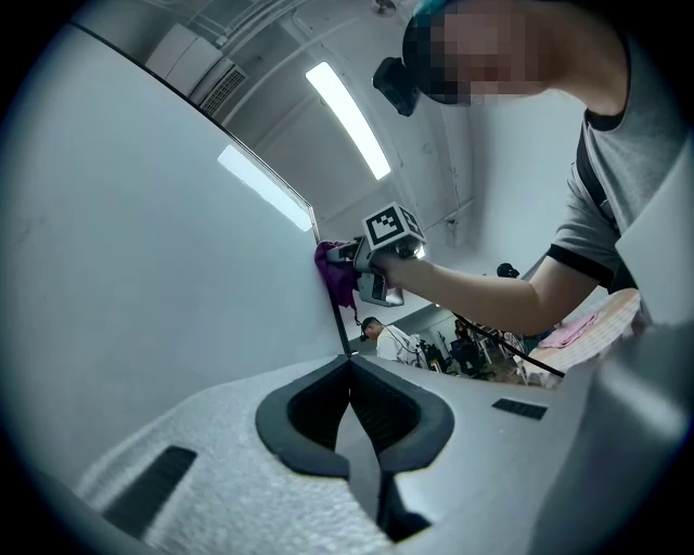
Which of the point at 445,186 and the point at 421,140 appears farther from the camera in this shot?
the point at 445,186

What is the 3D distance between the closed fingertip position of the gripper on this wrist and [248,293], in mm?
134

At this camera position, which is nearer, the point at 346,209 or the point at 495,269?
the point at 346,209

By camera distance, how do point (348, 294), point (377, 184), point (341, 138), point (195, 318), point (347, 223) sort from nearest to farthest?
1. point (195, 318)
2. point (348, 294)
3. point (341, 138)
4. point (377, 184)
5. point (347, 223)

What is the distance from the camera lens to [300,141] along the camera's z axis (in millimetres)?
1551

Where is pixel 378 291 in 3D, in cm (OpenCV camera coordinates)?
(5.4, 2.7, 27.0)

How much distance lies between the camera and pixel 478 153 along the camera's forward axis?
1.65m

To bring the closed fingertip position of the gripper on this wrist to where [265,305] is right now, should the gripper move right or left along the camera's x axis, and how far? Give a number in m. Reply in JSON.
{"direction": "left", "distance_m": 0.103}

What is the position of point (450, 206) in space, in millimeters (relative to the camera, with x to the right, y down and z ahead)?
(2052, -1356, 2794)

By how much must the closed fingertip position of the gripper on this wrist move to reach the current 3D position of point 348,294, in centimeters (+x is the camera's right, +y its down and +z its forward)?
(-0.4, -1.3, 22.6)

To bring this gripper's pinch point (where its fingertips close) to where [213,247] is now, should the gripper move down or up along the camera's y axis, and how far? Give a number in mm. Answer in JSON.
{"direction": "up", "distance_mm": 83}

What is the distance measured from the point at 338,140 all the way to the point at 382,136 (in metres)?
0.53

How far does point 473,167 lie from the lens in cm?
194.7

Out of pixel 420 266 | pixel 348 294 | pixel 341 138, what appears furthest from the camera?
pixel 341 138

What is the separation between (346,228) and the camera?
2884 mm

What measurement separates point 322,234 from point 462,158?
2.57 metres

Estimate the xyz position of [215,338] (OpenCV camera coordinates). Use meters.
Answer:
(-0.111, 0.054, 0.111)

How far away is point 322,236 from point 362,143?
1814mm

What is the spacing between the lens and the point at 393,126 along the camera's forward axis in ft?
5.08

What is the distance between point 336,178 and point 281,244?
86.99 inches

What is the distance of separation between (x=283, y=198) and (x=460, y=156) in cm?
278.0

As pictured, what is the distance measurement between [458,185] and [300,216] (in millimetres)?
3012

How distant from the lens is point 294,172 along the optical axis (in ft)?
6.07

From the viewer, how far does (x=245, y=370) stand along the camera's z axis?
0.12 meters

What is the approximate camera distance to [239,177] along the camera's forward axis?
0.781 feet

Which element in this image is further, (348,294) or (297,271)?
(348,294)

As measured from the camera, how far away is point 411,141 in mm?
1732
